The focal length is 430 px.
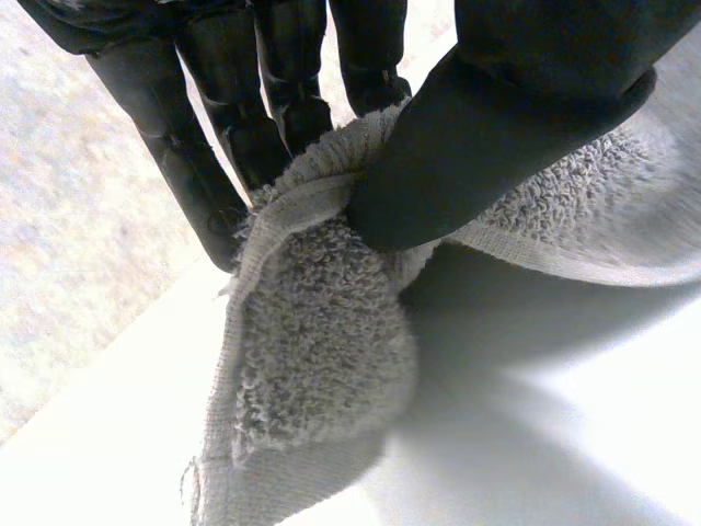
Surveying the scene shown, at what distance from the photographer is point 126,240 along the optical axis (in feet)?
1.893

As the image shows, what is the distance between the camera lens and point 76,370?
57.0cm

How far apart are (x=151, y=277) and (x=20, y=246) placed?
15.4 cm

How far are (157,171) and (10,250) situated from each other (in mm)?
197

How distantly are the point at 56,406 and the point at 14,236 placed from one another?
217mm

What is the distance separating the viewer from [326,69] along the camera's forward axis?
677 millimetres

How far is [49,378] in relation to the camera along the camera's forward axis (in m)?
0.558

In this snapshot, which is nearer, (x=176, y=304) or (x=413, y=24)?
(x=176, y=304)

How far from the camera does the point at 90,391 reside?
0.507 m

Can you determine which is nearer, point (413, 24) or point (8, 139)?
point (8, 139)

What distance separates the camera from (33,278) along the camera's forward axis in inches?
20.99

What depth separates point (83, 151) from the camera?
53.9 cm

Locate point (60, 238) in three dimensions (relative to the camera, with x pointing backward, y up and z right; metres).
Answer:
(-0.541, 0.036, -0.369)

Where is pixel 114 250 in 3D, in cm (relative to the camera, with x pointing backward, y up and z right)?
(-57.2, 2.2, -31.7)

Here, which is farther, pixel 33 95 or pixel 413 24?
pixel 413 24

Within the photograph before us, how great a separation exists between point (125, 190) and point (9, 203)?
12.6 cm

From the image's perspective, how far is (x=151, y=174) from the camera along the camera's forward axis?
57.9 centimetres

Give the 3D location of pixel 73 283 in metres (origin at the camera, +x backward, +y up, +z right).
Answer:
(-0.555, -0.022, -0.361)

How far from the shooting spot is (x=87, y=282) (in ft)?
1.843

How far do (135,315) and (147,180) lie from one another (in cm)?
18.7

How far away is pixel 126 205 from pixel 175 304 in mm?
150
